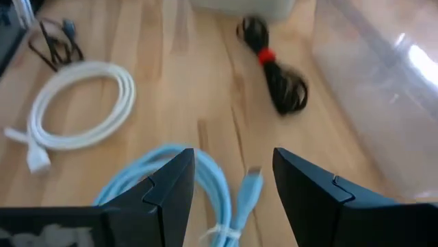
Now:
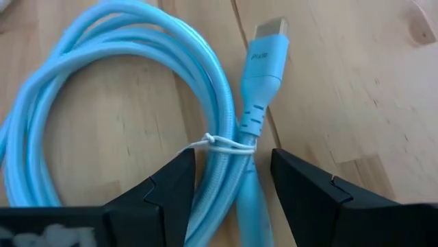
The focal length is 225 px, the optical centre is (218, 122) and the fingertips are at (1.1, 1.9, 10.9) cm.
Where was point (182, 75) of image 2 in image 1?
[206, 191]
